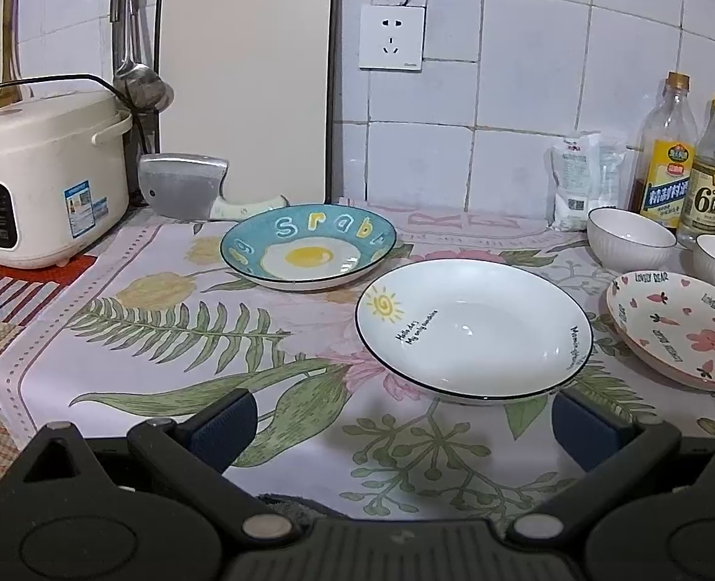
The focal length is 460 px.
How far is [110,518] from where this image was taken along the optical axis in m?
0.058

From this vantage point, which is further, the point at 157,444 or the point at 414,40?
the point at 414,40

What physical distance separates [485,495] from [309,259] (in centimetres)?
33.9

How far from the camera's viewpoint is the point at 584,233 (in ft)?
1.980

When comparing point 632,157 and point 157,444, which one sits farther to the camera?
point 632,157

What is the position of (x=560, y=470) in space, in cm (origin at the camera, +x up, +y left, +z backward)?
(-12.5, -13.7, -27.9)

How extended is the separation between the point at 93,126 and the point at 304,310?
392mm

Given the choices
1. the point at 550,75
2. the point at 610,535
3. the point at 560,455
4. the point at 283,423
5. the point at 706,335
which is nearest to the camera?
the point at 610,535

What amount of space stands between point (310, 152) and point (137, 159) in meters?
0.289

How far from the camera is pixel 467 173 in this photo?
2.141ft

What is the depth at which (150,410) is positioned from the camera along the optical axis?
0.333 metres

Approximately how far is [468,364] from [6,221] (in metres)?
0.572

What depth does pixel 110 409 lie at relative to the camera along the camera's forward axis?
33.1cm

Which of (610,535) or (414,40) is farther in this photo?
(414,40)

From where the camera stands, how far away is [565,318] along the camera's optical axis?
1.283 ft

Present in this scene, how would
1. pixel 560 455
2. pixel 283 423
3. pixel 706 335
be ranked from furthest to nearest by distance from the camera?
pixel 706 335
pixel 283 423
pixel 560 455

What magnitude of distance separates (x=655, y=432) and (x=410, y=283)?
0.371m

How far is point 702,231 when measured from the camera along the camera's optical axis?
563mm

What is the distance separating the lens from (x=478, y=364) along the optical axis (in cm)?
37.4

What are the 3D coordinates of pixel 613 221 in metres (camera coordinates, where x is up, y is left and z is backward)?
(0.092, -0.336, -0.540)

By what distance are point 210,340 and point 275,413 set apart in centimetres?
11.7

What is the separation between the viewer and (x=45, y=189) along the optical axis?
0.473 meters

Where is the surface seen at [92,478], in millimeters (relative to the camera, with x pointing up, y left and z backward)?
(-33, 48, -68)
